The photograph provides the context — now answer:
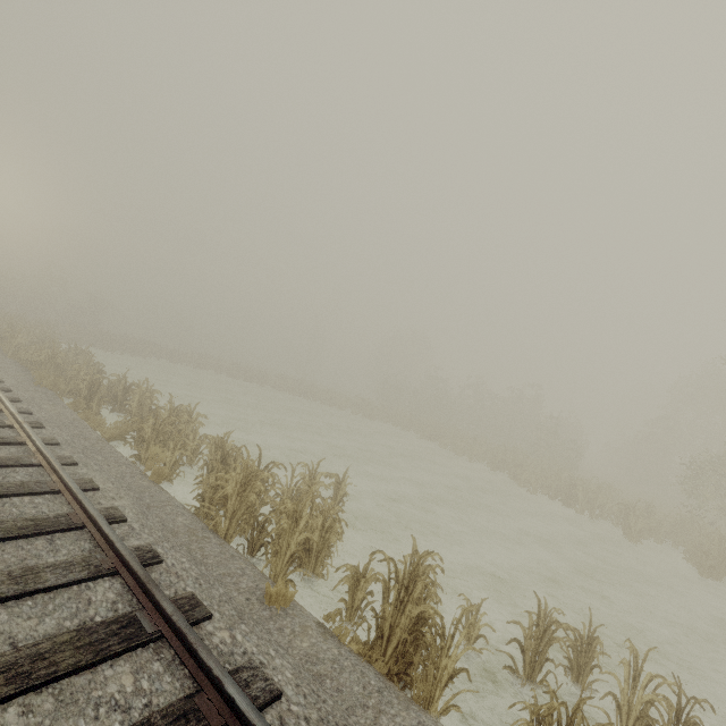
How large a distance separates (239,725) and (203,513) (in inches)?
198

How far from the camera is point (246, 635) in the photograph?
402cm

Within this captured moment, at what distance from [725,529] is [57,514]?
32.8m

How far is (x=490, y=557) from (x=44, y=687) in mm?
10620

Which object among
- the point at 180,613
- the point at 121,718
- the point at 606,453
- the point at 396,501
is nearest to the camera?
the point at 121,718

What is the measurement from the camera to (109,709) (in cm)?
290

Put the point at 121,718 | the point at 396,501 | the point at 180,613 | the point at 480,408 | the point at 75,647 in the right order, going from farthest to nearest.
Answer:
the point at 480,408, the point at 396,501, the point at 180,613, the point at 75,647, the point at 121,718

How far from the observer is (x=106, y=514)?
554cm

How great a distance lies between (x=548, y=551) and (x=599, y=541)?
178 inches

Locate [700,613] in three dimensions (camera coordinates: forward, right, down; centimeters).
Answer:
(1046, 973, 721)

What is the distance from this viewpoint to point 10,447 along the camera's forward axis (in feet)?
23.2

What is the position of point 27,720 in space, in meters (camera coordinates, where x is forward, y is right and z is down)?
(2.68, -2.47, 2.64)

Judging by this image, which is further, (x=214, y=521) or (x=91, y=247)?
(x=91, y=247)

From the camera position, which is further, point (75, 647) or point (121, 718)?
point (75, 647)

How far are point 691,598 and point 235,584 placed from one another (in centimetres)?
1430

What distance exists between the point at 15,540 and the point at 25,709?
2.56m

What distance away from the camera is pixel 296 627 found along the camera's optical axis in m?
4.55

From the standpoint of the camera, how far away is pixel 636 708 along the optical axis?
473cm

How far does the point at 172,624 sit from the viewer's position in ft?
12.0

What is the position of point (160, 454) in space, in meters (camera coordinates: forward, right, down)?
(8.29, -4.62, 2.09)

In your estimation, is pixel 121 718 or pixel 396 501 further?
pixel 396 501

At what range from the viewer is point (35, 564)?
4152mm
